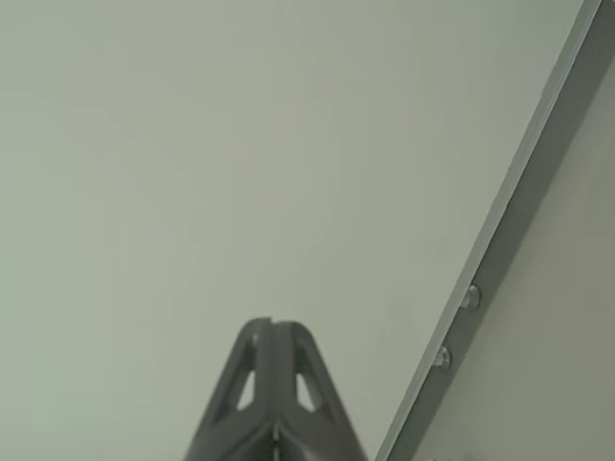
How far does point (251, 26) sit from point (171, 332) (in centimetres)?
37.8

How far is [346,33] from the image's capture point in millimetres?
603

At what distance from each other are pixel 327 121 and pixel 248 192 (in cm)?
11.7

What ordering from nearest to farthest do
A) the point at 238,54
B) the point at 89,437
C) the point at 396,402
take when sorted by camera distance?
the point at 238,54 < the point at 89,437 < the point at 396,402

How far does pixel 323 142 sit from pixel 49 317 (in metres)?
0.391

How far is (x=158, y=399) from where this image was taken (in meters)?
0.762

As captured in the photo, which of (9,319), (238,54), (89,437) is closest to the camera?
(238,54)

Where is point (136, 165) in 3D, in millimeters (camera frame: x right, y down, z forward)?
(-185, -70, 616)

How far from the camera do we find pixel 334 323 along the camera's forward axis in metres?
0.761

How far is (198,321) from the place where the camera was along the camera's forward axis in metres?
0.717

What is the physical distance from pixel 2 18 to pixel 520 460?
0.757m

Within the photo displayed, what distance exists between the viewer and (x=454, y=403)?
85.8cm

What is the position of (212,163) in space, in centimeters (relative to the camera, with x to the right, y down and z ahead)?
(-10.5, -7.3, 63.2)

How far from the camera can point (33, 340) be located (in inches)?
26.75

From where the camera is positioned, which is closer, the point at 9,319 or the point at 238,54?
the point at 238,54

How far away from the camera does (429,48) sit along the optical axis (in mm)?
626

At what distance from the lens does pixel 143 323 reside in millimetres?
703

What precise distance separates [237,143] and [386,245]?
0.747 feet

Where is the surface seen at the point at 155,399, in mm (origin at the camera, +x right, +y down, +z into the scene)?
(-211, 236, 761)

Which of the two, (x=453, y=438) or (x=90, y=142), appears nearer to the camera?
(x=90, y=142)

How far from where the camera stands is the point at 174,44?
57.4 cm

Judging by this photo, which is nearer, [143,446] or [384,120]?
[384,120]

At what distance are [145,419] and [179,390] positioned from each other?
0.072 metres
